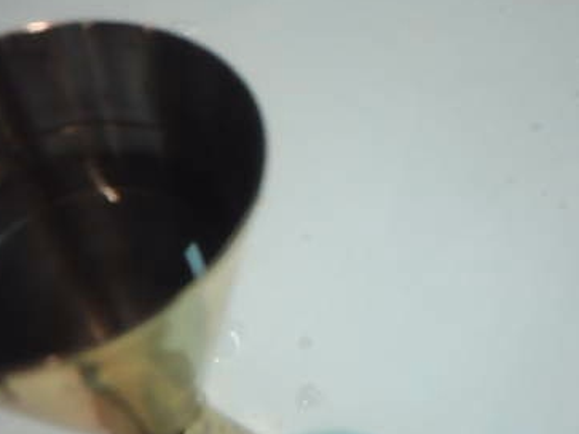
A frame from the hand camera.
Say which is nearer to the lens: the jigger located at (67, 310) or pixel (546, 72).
the jigger located at (67, 310)
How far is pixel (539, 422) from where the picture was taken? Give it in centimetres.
17.3 cm
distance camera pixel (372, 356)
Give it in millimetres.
188 mm
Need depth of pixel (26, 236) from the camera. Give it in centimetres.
8.3 cm
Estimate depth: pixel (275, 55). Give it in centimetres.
27.3 cm
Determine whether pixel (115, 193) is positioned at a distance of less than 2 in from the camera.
nope
